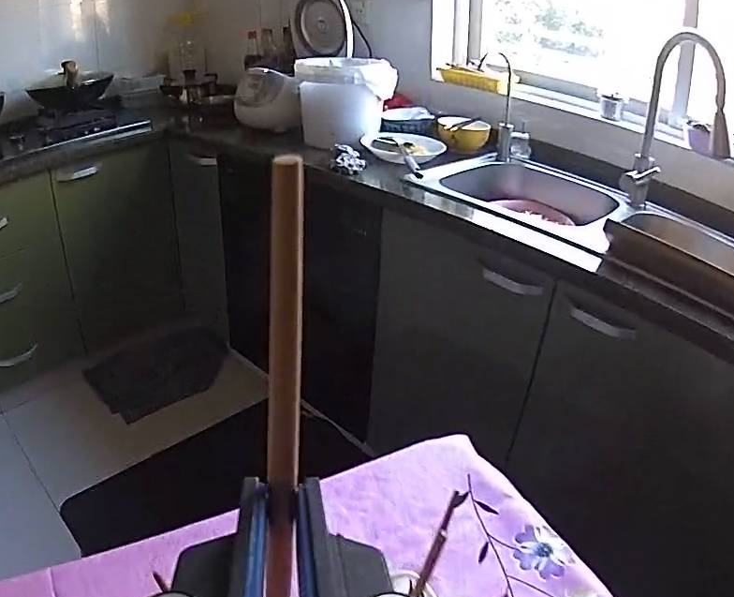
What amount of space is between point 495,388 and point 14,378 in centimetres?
147.2

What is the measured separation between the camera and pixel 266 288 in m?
1.610

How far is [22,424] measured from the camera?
1.575m

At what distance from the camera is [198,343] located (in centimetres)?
198.1

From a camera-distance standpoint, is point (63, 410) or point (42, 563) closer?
point (42, 563)

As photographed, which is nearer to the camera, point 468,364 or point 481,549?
point 481,549

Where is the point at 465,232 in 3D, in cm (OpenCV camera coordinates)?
(18.4, -12.2, 105.3)

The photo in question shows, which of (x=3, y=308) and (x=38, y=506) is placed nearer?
(x=38, y=506)

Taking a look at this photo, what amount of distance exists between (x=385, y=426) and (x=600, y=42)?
1.188 metres

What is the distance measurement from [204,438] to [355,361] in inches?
21.22

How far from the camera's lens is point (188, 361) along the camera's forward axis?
1.899 meters

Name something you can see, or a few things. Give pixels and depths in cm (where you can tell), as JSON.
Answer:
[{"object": "light wooden chopstick", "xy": [284, 323]}, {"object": "worktop", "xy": [116, 585], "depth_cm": 43.9}]

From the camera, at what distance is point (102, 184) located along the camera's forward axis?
5.257 feet

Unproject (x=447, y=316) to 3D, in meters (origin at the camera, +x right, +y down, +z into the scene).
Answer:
(0.162, 0.034, 1.161)

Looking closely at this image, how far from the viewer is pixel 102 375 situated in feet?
5.932

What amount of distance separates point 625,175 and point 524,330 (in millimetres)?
440

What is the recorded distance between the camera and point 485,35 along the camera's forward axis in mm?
1602

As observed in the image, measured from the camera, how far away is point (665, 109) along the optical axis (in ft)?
4.220
